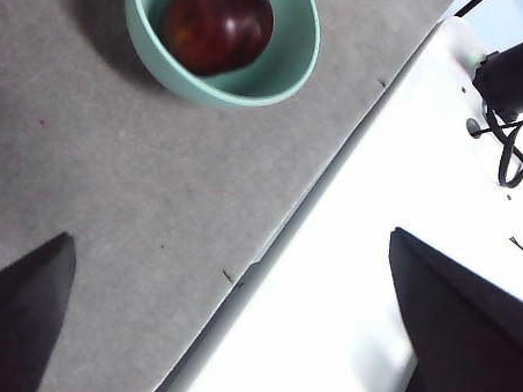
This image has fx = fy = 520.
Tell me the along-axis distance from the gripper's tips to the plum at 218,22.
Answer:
The plum at 218,22 is 0.189m ahead.
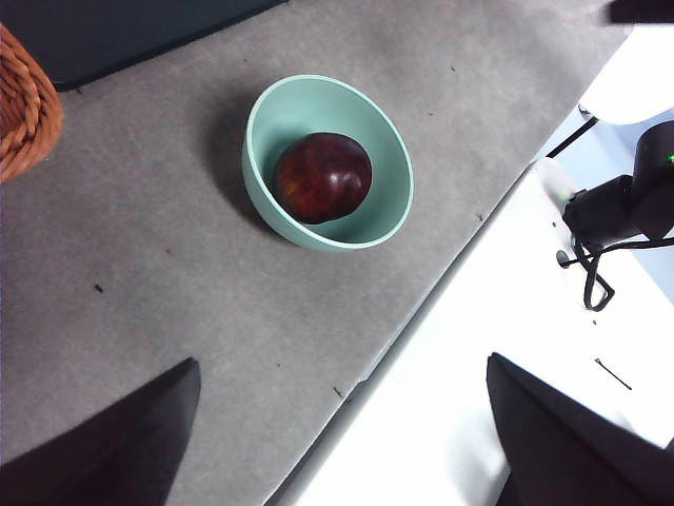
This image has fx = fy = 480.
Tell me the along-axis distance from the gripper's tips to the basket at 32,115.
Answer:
The basket at 32,115 is 0.116m ahead.
